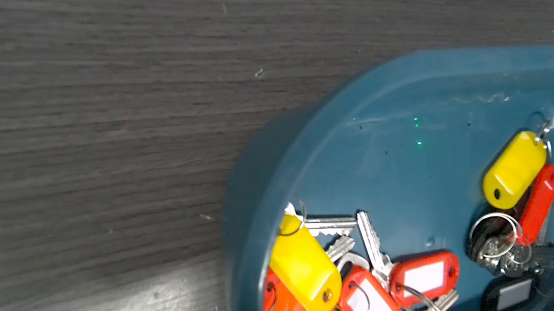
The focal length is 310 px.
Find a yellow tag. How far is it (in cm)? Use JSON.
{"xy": [511, 176], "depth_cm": 15.6}
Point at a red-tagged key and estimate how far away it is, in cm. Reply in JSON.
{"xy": [370, 308], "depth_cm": 13.1}
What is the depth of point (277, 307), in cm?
11.2
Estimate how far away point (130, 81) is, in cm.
10.3
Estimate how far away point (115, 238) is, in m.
0.109
